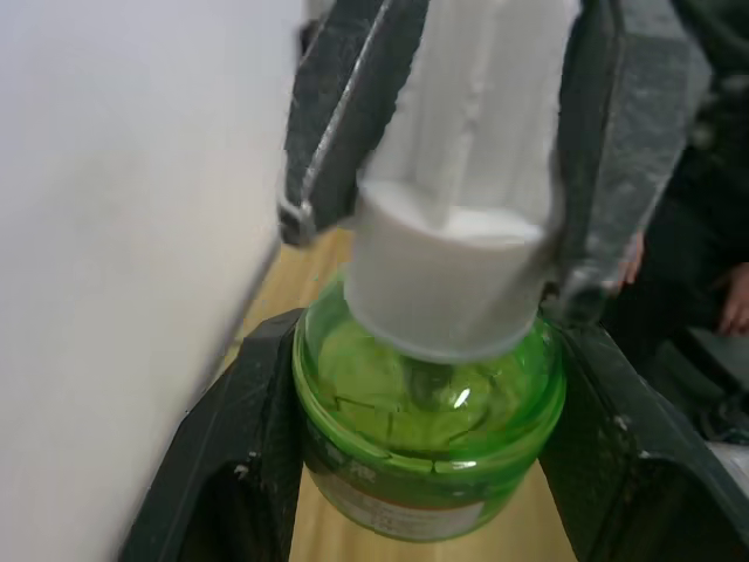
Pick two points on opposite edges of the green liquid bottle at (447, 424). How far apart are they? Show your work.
Real size ~ 3.6 cm
Edges: (298, 395), (544, 444)
Size in the image = sqrt((544 - 298)**2 + (444 - 395)**2) = 251 px
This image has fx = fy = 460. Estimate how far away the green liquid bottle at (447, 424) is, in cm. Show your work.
Distance from the camera = focal length * real size / size in the image = 460 * 3.6 / 251 = 6.6 cm
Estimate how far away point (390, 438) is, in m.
0.06
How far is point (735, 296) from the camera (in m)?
0.84
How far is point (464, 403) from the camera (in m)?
0.06
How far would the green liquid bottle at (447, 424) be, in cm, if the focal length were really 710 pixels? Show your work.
Distance from the camera = focal length * real size / size in the image = 710 * 3.6 / 251 = 10.2 cm
